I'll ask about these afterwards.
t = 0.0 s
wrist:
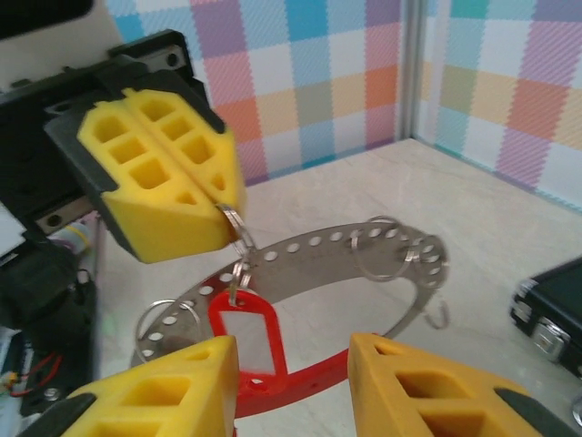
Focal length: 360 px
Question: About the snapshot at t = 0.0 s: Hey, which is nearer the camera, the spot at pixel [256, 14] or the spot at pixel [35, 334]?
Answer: The spot at pixel [35, 334]

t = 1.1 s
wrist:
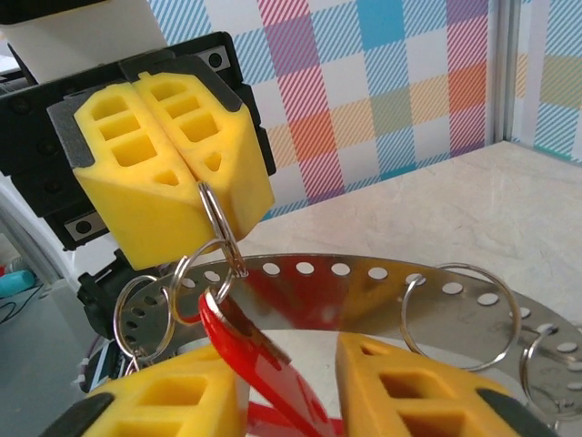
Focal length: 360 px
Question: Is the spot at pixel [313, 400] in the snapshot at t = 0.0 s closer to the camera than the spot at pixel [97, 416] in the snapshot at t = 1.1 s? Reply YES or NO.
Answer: NO

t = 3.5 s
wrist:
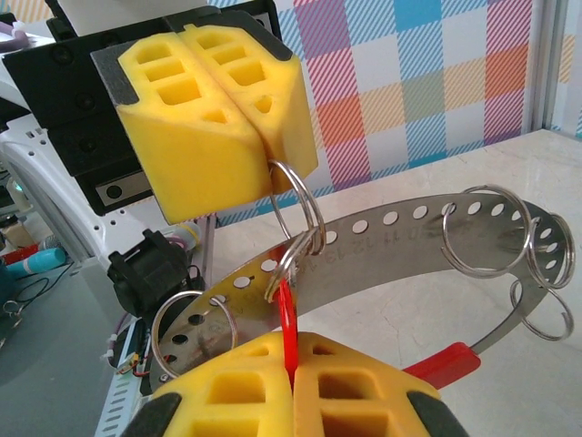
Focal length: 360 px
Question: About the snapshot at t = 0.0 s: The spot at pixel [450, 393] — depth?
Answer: About 6.8 centimeters

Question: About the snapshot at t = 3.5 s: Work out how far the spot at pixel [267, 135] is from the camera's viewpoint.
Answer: About 7.7 centimeters

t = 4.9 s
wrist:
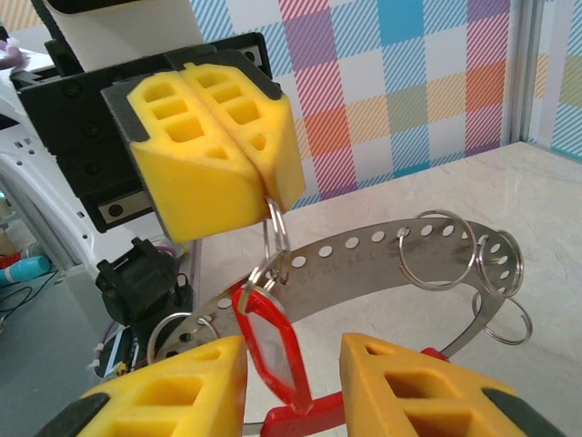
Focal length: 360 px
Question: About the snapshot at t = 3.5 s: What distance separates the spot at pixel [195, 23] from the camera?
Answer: About 12.0 centimeters

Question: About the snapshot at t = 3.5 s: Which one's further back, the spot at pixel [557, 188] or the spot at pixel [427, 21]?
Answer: The spot at pixel [427, 21]

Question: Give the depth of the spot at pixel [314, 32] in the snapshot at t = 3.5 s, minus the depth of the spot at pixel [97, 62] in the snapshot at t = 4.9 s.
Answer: 50.0 centimeters

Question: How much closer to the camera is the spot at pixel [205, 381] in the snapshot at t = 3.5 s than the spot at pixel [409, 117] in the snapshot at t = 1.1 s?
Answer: 69.3 centimeters

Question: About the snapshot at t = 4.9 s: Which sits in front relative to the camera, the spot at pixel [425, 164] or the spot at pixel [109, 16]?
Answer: The spot at pixel [109, 16]

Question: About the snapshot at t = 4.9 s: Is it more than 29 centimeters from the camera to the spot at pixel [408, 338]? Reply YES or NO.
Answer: YES

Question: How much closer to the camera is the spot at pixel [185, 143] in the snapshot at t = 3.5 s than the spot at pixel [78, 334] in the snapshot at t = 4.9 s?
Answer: 47.8 centimeters

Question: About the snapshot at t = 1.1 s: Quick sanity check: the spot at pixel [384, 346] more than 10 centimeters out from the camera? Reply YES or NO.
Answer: NO

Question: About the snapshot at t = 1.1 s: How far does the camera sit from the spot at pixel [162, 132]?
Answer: About 9.8 centimeters

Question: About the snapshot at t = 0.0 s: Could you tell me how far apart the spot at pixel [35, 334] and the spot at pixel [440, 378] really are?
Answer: About 47.4 centimeters

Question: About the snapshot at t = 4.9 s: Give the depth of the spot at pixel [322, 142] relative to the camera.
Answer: About 74.2 centimeters

